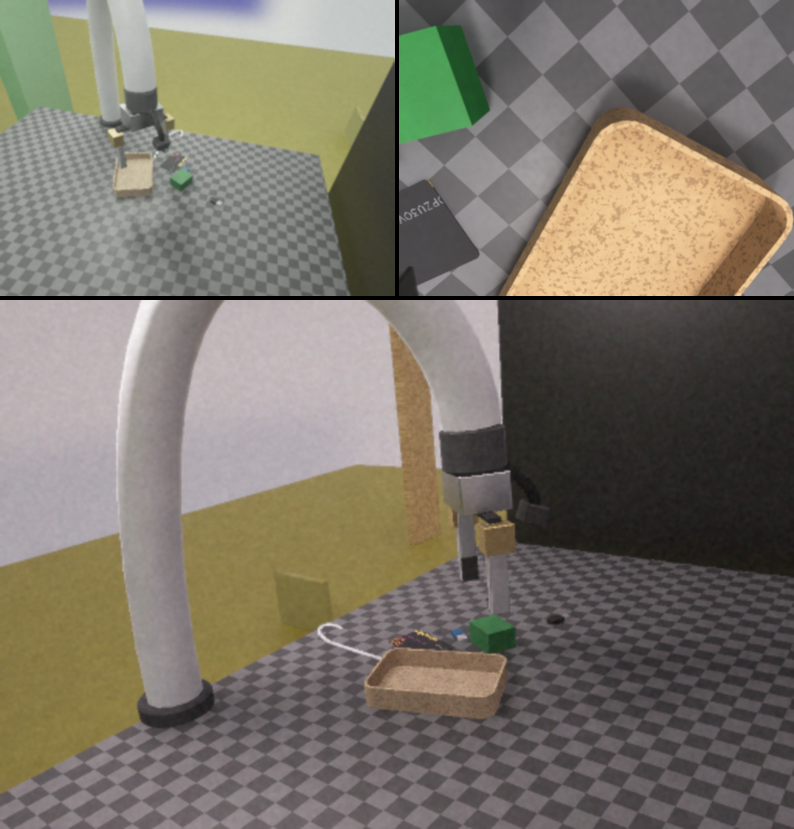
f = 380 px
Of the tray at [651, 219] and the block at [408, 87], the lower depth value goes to the block.
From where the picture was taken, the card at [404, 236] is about 21.1 cm away.
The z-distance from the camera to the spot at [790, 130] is 19.4 cm.
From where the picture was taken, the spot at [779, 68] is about 18.4 cm away.
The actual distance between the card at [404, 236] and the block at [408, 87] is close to 9.7 cm.
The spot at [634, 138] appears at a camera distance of 19.2 cm.
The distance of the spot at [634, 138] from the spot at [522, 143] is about 5.8 cm.
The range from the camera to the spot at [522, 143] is 19.5 cm.
